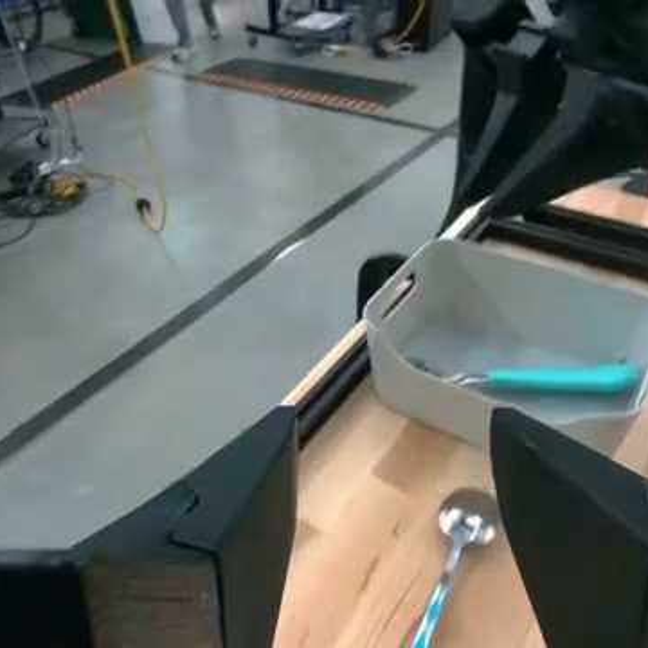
Input: Is the list [the teal handle at column 609, row 378, the spoon at column 468, row 512] already sorted by image x from smallest to largest, with x growing rightward?
A: no B: yes
Output: A
Input: Suppose two copies of the teal handle at column 609, row 378 slid sideways at the same speed in opposite directions. Which way, right or left, is the one that exits the photo last going?
A: right B: left
Output: B
